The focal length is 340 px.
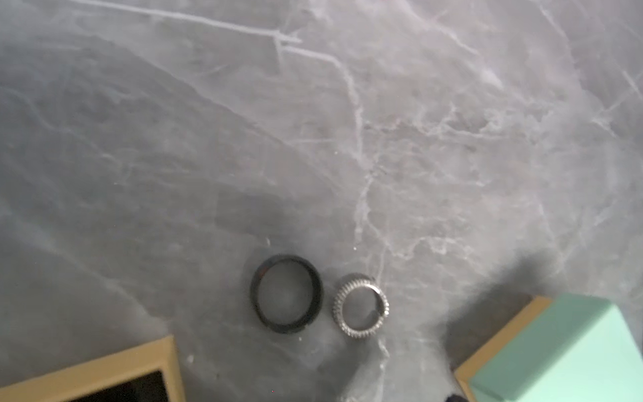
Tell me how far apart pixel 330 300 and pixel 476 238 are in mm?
59

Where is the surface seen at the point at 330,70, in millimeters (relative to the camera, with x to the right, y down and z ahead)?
(2, -39, 114)

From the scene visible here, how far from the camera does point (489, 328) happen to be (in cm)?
12.7

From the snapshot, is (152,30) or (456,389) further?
(456,389)

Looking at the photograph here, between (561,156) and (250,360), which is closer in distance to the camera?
(250,360)

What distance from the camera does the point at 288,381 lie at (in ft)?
0.331

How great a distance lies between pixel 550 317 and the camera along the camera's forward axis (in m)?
0.122

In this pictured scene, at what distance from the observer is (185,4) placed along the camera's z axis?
9.9 centimetres

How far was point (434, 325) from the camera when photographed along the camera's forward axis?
0.393ft

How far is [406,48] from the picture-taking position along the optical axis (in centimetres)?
12.4

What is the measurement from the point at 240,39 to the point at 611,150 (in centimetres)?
15.3

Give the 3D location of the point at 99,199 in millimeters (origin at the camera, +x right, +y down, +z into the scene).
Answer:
(-61, 0, 87)

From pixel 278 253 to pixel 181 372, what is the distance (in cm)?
4.3

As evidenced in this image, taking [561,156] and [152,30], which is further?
[561,156]

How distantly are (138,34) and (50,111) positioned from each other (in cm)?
3.1

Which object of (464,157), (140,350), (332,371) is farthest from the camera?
(464,157)

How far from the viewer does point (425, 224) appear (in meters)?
0.121

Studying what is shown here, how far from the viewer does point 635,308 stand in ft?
0.499

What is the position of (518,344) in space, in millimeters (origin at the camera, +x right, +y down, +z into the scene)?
(65, 45, 118)

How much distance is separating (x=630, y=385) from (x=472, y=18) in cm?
12.4

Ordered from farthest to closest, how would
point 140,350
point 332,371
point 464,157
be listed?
1. point 464,157
2. point 332,371
3. point 140,350

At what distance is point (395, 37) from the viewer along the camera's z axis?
0.404ft

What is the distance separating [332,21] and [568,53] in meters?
0.100
